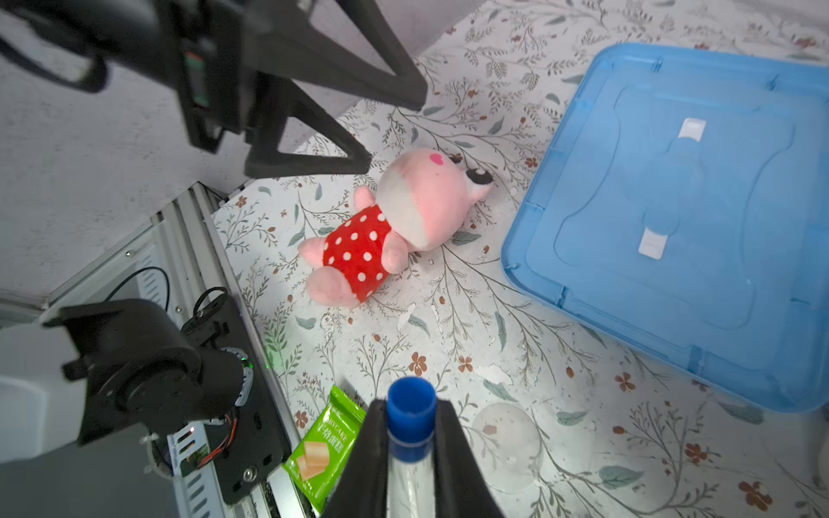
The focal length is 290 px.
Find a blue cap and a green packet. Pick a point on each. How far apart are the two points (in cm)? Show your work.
Blue cap: at (412, 398), depth ≈ 8.7 cm
Green packet: at (315, 472), depth ≈ 25.6 cm
Offset across the image ≈ 16.5 cm
Depth offset = 25.6 − 8.7 = 16.9 cm
Total distance = √(offset across the image² + depth offset²) = √(16.5² + 16.9²) = 23.6 cm
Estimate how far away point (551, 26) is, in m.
0.422
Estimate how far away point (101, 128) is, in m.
0.359
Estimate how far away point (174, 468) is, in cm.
30.0
